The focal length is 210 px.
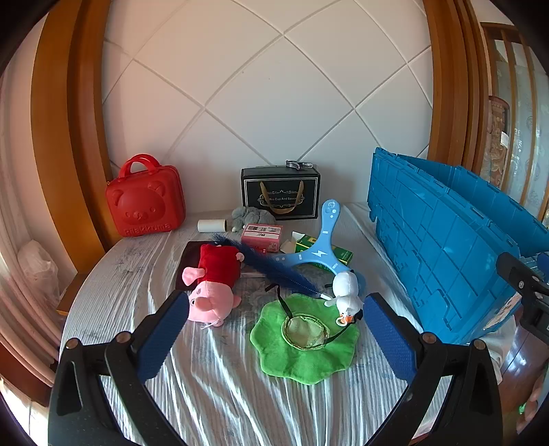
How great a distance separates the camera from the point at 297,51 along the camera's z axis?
0.564 metres

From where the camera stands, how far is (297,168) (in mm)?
732

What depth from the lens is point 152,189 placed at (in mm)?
601

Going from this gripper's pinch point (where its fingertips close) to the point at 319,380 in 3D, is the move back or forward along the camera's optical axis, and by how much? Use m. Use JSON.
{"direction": "forward", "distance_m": 0.156}

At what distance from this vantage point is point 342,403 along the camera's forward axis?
25.4 centimetres

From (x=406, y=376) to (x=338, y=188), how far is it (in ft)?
2.945

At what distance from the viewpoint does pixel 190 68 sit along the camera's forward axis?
54.5 centimetres

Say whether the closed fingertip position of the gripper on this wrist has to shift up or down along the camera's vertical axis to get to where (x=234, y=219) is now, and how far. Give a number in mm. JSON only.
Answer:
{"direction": "up", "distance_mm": 75}

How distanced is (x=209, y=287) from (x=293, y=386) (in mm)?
249

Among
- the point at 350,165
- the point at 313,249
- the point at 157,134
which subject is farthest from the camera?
the point at 350,165

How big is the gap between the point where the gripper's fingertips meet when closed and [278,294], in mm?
354

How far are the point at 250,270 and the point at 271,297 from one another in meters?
0.095

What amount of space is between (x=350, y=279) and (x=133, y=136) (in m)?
0.885

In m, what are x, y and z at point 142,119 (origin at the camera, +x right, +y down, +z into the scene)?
(-0.500, -0.427, 0.607)

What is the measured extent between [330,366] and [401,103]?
102.7cm

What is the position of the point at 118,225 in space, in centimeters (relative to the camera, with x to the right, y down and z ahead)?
(-57.6, -2.0, 62.7)

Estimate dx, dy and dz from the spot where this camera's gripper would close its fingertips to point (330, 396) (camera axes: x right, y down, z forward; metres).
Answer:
(0.096, 0.244, 0.134)

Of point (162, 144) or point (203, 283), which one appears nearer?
point (203, 283)

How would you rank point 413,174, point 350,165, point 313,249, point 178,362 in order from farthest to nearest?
point 350,165
point 313,249
point 413,174
point 178,362

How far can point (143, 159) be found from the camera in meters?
0.590

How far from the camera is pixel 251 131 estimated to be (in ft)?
2.356

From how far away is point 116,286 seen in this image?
47.3 cm

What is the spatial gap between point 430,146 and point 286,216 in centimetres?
79.5

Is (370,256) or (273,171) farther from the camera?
(273,171)

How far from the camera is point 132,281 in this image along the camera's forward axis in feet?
1.627

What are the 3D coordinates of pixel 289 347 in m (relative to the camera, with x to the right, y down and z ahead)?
(0.029, 0.215, 0.349)
